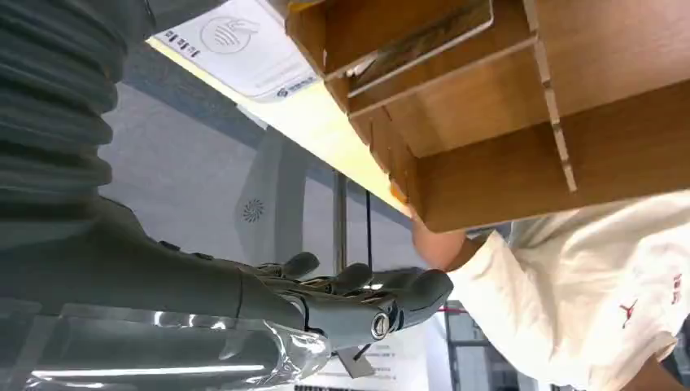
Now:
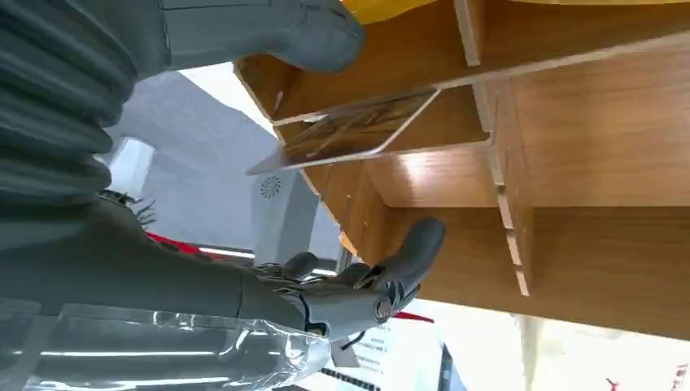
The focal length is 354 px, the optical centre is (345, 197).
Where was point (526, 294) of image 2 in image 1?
[574, 188]
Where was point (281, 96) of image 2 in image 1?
[325, 54]
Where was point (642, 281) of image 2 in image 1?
[669, 149]
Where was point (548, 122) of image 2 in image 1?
[564, 31]
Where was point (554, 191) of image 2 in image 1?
[572, 98]
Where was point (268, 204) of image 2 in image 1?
[254, 226]
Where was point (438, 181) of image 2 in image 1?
[466, 117]
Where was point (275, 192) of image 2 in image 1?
[259, 214]
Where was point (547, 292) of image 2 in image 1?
[590, 184]
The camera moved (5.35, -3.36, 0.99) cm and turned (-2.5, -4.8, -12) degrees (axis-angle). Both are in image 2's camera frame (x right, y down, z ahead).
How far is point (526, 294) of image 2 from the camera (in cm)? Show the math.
Match in image 1: (574, 188)
Lens distortion: small
With the camera's turn undone = (574, 188) rotated by (2.5, 4.8, 12) degrees = (616, 226)
Disparity in x = 616 − 526 = 90 px
Pixels from centre = 616 − 345 = 271 px
Depth = (focal length × move right − pixels from centre × move ahead) / disparity = (354 × 5.35 − 271 × 0.99) / 90 = (1893.9 − 268.29) / 90 = 1625.61 / 90 = 18.1 cm
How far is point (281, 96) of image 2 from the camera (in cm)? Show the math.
Match in image 1: (325, 54)
Lens distortion: small
With the camera's turn undone = (325, 54) rotated by (2.5, 4.8, 12) degrees = (387, 38)
Disparity in x = 387 − 281 = 106 px
Pixels from centre = 387 − 345 = 42 px
Depth = (focal length × move right − pixels from centre × move ahead) / disparity = (354 × 5.35 − 42 × 0.99) / 106 = (1893.9 − 41.58) / 106 = 1852.32 / 106 = 17.5 cm
